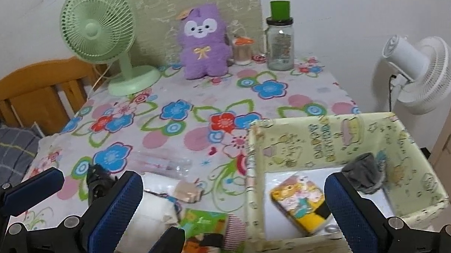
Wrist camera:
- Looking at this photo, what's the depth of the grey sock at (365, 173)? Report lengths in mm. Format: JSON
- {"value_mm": 233}
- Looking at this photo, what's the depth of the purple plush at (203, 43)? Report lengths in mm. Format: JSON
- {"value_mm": 584}
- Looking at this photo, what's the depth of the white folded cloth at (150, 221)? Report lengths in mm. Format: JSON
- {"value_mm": 238}
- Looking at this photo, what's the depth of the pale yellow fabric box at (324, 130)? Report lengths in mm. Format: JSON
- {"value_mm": 263}
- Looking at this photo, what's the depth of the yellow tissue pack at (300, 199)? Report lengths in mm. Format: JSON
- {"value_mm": 239}
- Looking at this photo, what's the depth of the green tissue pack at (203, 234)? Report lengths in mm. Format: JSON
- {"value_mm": 227}
